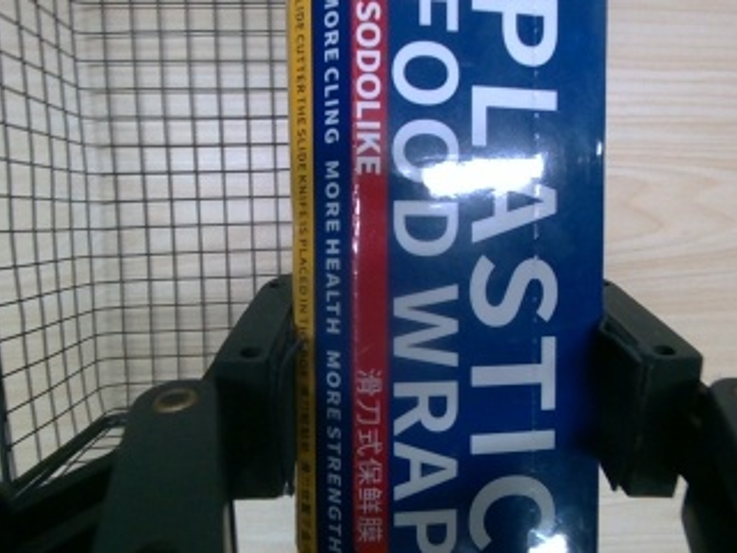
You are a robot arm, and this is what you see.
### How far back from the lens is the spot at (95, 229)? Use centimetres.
24.0 cm.

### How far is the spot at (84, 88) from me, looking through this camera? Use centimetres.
Estimated at 23.5 cm.

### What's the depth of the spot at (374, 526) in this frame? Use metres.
Depth: 0.077 m.

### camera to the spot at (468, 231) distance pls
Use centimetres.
7.7 cm or so.

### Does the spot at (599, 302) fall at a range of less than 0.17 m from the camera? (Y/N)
Y.

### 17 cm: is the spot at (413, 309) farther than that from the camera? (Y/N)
N.

